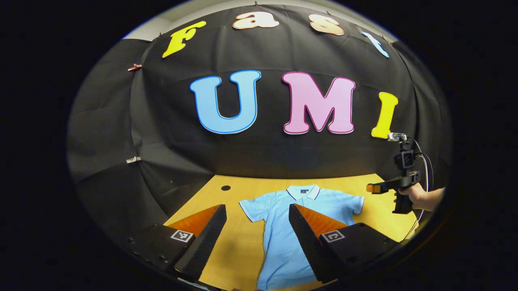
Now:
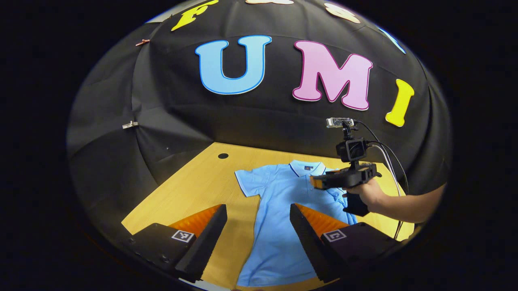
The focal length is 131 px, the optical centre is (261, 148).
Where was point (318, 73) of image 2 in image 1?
[305, 106]
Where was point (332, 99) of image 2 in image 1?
[319, 129]
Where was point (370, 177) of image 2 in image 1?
moved
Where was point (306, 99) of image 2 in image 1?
[296, 132]
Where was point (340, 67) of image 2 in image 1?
[324, 95]
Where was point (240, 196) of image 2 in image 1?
[246, 222]
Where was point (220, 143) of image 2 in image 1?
[221, 175]
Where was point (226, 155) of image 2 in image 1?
[229, 187]
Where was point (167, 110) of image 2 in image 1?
[168, 145]
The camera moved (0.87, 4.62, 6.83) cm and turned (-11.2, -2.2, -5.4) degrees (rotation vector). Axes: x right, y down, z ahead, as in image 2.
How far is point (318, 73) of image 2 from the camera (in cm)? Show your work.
Match in image 1: (305, 106)
Lens distortion: too large to triangulate
Estimated depth ≈ 37.5 cm
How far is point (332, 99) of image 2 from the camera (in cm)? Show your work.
Match in image 1: (319, 129)
Lens distortion: too large to triangulate
Estimated depth ≈ 42.2 cm
